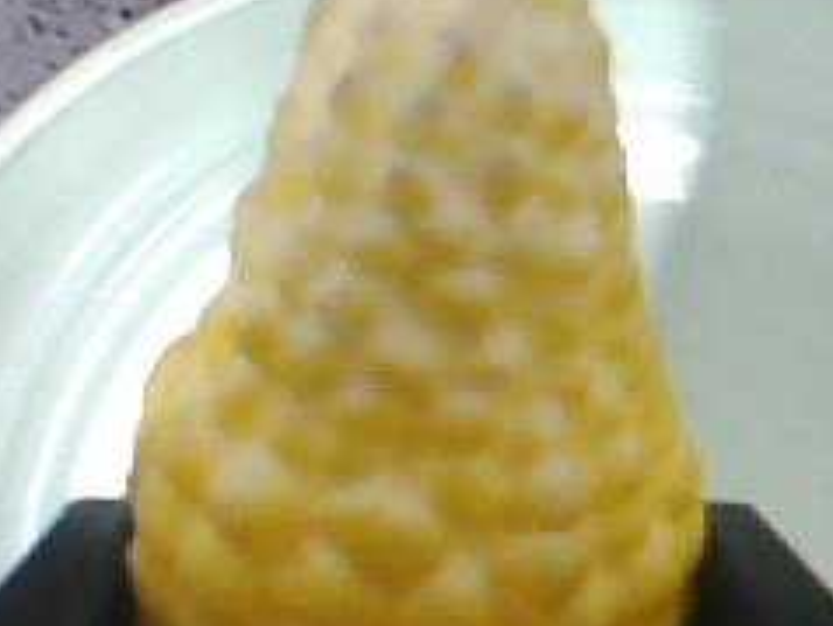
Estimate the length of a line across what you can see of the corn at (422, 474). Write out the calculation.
Actual size ≈ 3.5 cm
Opposite edges: (134, 468), (698, 480)
Apparent size = sqrt((698 - 134)^2 + (480 - 468)^2) = 564 px
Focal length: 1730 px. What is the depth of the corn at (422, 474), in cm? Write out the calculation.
Depth = focal length * actual size / apparent size = 1730 * 3.5 / 564 = 10.7 cm
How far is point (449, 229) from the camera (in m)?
0.097
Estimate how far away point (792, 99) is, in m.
0.166
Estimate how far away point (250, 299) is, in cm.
10.4
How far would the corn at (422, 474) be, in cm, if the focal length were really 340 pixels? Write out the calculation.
Depth = focal length * actual size / apparent size = 340 * 3.5 / 564 = 2.1 cm
